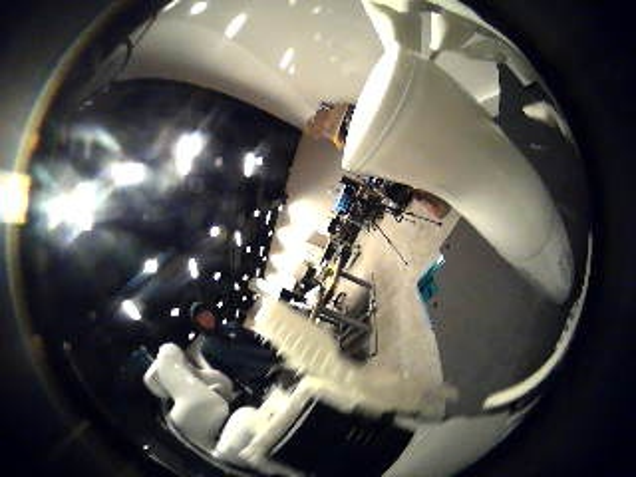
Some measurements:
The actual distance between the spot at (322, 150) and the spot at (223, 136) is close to 3.91 m.
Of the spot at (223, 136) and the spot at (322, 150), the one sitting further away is the spot at (322, 150).
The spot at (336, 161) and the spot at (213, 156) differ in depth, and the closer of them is the spot at (213, 156).
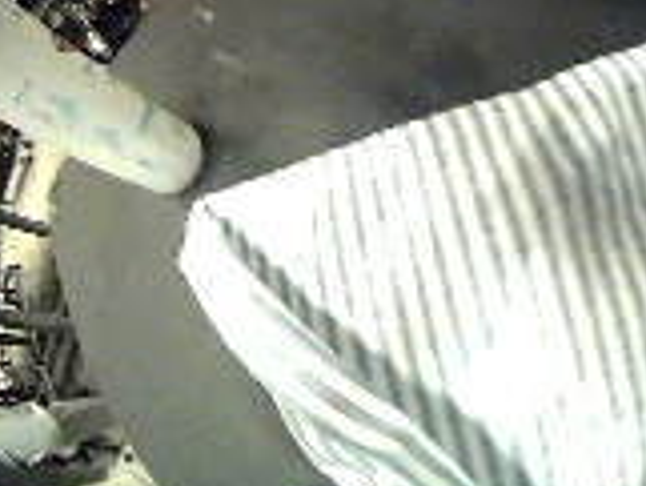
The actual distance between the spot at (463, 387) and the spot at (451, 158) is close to 0.10 m.
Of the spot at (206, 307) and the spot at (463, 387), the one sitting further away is the spot at (206, 307).
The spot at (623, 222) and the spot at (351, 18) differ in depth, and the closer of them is the spot at (623, 222).
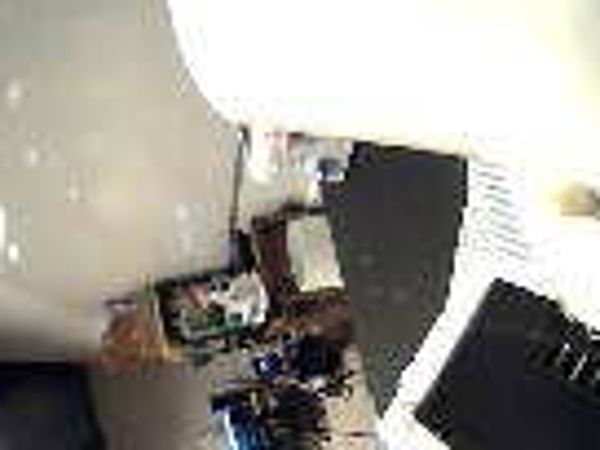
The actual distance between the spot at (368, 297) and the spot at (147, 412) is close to 6.44 m.
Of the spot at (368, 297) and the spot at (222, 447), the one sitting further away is the spot at (222, 447).
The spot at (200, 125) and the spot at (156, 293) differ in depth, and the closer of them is the spot at (200, 125).
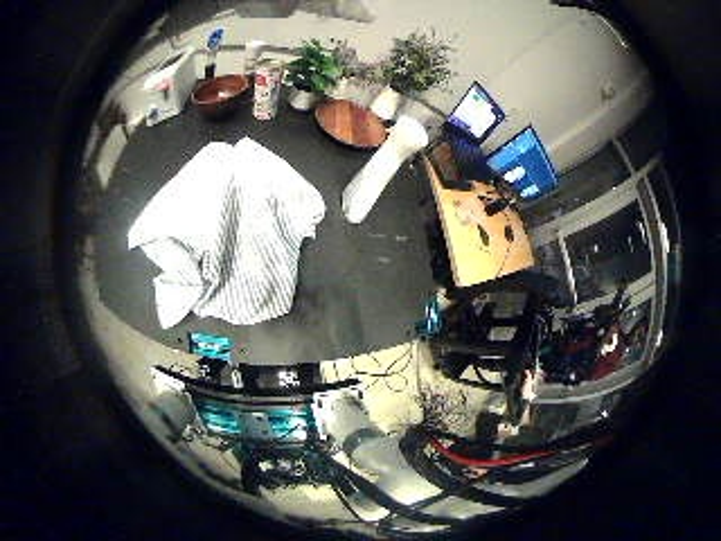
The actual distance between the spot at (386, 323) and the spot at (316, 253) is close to 0.23 m.
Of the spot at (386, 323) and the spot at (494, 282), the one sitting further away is the spot at (494, 282).
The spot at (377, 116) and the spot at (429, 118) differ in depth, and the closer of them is the spot at (377, 116).
